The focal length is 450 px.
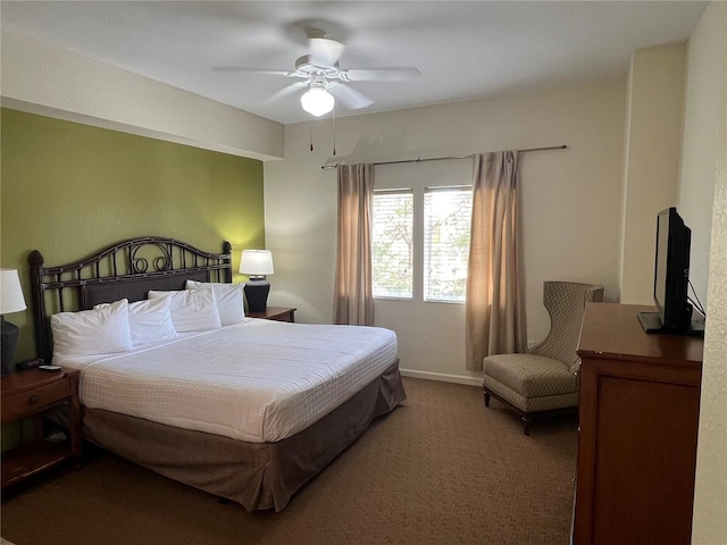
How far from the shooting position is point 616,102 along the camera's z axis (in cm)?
376

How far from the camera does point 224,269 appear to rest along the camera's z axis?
15.8 feet

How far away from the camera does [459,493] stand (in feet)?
8.73

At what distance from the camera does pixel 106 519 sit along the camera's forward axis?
2424 millimetres

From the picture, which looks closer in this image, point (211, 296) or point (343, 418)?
point (343, 418)

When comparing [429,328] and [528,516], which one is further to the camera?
[429,328]

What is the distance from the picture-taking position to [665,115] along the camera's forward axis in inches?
119

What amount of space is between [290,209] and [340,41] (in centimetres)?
264

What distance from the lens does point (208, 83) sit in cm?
370

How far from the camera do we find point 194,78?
3584 millimetres

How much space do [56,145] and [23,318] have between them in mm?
1246

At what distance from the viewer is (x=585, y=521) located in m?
1.44

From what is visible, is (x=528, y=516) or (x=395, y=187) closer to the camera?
(x=528, y=516)

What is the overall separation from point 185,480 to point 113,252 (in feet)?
6.53

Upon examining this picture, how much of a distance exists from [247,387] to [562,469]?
2.08m

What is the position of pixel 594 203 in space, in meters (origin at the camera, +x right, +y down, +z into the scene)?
(2.01, -0.60, 3.90)

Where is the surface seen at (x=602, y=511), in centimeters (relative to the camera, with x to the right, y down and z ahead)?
(76, 76, 142)

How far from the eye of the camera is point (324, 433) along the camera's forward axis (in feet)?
9.24

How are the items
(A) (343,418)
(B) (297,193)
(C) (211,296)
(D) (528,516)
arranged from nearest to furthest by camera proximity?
(D) (528,516)
(A) (343,418)
(C) (211,296)
(B) (297,193)

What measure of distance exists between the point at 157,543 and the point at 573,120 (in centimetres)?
426

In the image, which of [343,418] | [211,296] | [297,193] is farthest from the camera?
[297,193]

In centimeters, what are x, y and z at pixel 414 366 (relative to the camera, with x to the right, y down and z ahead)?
(53, 99, 473)

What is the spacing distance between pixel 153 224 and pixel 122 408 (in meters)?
1.84
